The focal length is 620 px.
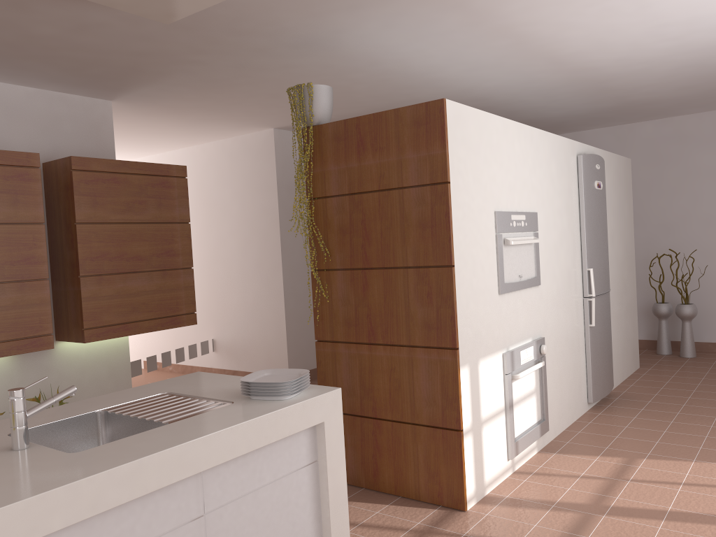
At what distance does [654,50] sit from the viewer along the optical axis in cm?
410

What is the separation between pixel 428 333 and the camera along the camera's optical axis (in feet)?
10.1

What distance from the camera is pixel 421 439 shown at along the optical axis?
3.14 meters

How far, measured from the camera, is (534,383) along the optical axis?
3.75 m

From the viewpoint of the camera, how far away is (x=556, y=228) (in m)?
4.17

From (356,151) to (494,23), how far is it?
3.48 ft

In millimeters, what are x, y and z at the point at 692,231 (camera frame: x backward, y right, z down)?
(-6547, 3532, -388)

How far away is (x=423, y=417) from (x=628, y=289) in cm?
338

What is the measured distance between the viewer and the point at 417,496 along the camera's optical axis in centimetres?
318

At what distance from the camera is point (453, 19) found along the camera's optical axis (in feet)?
10.9

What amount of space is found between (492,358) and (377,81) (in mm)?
2241

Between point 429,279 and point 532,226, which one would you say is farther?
point 532,226

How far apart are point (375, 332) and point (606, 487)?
1440 mm

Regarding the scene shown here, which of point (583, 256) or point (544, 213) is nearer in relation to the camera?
point (544, 213)

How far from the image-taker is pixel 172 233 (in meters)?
4.54

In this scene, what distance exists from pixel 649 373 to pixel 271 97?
4.14 m

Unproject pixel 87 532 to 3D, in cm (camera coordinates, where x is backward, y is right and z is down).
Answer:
(-155, -67, 66)

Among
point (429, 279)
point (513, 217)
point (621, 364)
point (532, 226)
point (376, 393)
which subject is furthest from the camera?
point (621, 364)

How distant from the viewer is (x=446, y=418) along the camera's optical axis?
9.99 feet

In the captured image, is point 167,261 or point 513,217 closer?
point 513,217

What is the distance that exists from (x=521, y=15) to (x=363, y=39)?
873mm

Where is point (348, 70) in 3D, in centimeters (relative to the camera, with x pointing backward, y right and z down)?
(-416, -6, -132)

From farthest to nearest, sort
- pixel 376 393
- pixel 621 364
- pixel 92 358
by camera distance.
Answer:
pixel 621 364
pixel 92 358
pixel 376 393
